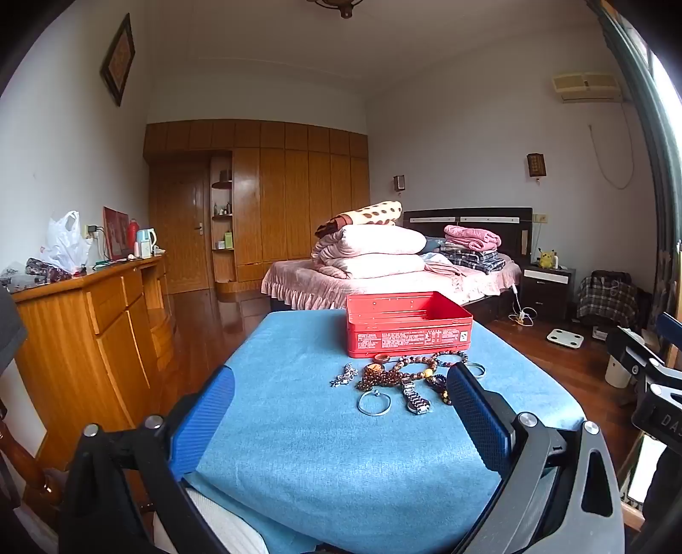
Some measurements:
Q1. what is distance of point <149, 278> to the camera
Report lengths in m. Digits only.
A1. 1.611

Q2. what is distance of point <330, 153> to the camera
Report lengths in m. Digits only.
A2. 3.818

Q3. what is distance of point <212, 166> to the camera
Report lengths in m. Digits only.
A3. 3.215

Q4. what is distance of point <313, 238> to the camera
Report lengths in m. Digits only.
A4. 3.932

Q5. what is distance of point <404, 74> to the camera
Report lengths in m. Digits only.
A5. 2.958

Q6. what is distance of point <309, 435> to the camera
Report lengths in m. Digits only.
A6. 0.275

